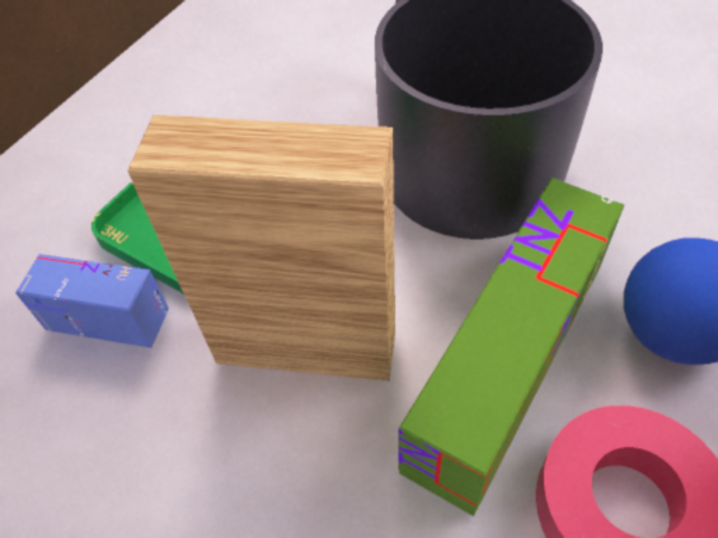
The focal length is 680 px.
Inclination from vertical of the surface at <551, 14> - 0 degrees
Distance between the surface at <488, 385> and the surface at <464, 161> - 10.1 cm
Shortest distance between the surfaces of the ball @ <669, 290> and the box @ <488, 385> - 1.3 cm
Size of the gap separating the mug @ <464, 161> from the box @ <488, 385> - 0.7 cm
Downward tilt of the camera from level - 54 degrees
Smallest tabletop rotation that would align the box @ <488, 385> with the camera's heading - 36 degrees
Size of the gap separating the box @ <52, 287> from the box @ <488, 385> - 12.3 cm
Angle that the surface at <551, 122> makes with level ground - 90 degrees
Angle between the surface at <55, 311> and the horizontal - 90 degrees
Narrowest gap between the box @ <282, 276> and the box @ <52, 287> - 3.0 cm
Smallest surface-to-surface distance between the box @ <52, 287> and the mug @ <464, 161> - 12.1 cm
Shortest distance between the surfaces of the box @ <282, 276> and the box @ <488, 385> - 2.3 cm
